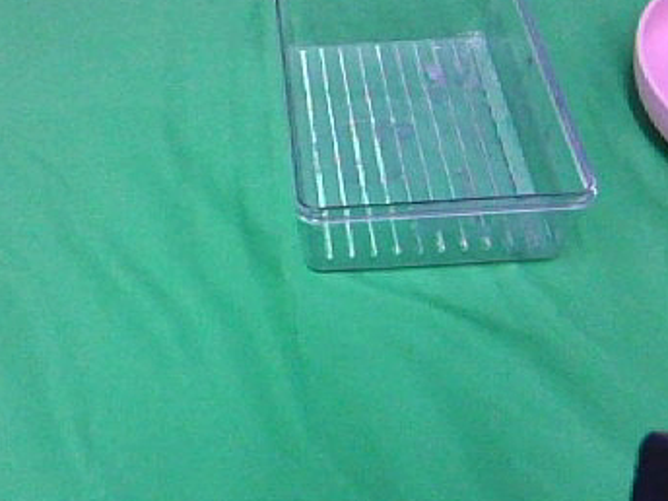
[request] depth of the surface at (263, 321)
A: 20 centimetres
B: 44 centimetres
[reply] B
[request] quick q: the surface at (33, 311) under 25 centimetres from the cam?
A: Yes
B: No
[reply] B
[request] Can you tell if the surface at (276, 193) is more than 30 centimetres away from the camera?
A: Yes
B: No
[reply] A
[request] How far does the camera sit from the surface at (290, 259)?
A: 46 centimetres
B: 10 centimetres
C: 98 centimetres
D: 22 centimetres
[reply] A
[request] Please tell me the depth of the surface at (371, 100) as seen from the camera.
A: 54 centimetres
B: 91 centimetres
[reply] A
